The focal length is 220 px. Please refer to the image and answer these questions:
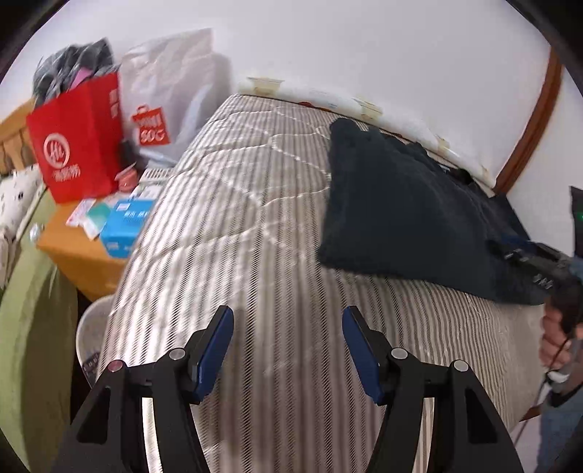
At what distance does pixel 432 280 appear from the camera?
0.663 ft

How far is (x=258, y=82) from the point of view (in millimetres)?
388

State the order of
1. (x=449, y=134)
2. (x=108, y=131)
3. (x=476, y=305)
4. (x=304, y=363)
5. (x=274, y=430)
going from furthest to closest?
(x=449, y=134) > (x=108, y=131) > (x=476, y=305) > (x=304, y=363) > (x=274, y=430)

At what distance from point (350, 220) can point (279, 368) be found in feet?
0.434

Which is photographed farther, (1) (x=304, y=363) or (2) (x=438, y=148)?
(2) (x=438, y=148)

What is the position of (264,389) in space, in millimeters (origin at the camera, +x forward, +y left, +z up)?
(121, 13, -85)

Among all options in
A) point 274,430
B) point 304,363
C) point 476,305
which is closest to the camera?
point 274,430

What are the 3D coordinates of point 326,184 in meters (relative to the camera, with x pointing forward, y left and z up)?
(0.265, -0.050, 0.081)

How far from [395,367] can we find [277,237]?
0.148 m

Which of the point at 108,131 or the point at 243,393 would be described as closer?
the point at 243,393

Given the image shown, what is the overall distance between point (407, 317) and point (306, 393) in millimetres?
111

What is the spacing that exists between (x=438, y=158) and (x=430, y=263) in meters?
0.440

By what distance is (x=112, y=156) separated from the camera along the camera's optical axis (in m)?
0.342

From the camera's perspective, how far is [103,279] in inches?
13.21

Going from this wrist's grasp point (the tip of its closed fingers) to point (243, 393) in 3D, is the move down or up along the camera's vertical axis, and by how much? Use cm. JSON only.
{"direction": "down", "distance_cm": 5.1}

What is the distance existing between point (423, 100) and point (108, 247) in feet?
2.387

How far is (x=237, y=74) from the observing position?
0.377 meters

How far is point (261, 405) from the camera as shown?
114 mm

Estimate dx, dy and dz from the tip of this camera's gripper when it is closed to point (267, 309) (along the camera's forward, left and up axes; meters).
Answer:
(0.024, 0.012, -0.006)

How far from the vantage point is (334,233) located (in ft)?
0.619

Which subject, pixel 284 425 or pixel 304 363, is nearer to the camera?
pixel 284 425

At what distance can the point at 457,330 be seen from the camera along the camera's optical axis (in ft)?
0.577

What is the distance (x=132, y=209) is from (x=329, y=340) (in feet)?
1.158

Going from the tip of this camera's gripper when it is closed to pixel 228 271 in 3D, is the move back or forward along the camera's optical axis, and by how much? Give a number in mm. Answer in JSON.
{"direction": "forward", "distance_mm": 35}

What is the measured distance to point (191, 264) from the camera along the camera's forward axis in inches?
6.38

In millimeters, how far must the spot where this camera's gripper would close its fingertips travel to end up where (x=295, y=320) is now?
28

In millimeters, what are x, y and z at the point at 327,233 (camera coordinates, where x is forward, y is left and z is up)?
(202, -38, 16)
